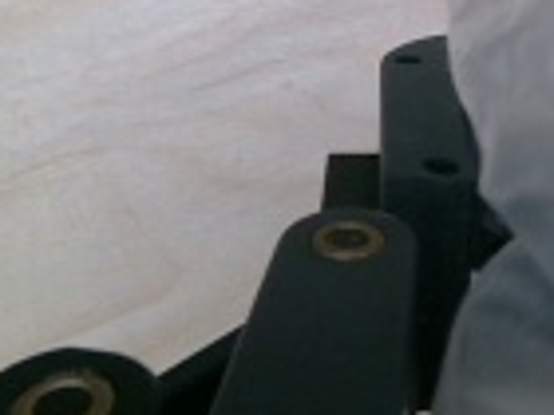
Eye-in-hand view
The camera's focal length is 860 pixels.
Q1. Work out how far the point at x=275, y=9 is from the camera's viewpoint. In centimetres, please. A rough figure will do. Return JSON.
A1. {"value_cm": 15}

Q2. What's the z-distance of the point at x=286, y=104 from the camera? In centimetres, please. A rough figure will do. Return JSON.
A2. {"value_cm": 15}

Q3. how far away is the point at x=45, y=65 from the camera in this shot
In centimetres, please. A rough figure will do. Return JSON.
A3. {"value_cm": 16}

Q4. Which has the lower depth value, the point at x=318, y=357 or the point at x=286, y=215? Return JSON.
A4. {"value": "point at x=318, y=357"}

Q5. Give an estimate of the distance between the point at x=112, y=326 and the point at x=286, y=215. In centimetres, please. A rough figure will do. Return JSON.
A5. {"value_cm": 3}

Q6. How far does the camera sit from the point at x=112, y=326? In centimetres, please. A rough figure will do. Return JSON.
A6. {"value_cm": 15}

Q7. How much distance separates the camera from the point at x=168, y=262? In centimetres, please. A rough figure will do. Return JSON.
A7. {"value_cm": 15}

